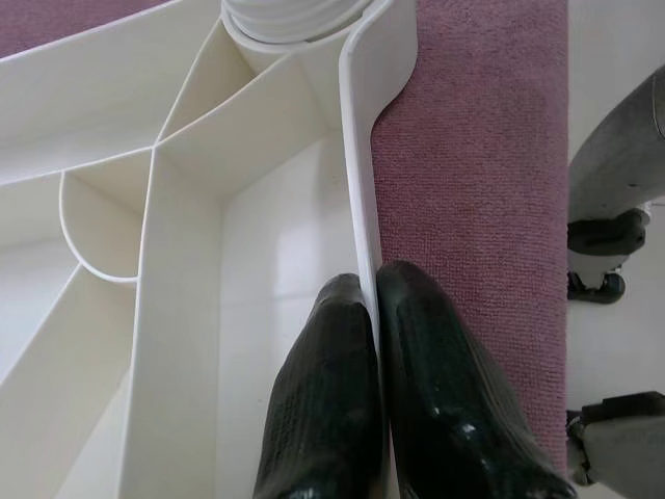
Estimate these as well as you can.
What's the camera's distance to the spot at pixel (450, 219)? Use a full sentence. The distance from the camera to the spot at pixel (450, 219) is 12.6 centimetres.
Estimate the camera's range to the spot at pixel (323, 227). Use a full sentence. Looking through the camera, the spot at pixel (323, 227) is about 13.9 centimetres away.
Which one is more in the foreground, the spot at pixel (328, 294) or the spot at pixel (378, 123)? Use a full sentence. Looking at the spot at pixel (328, 294) and the spot at pixel (378, 123), the camera sits closer to the spot at pixel (328, 294).
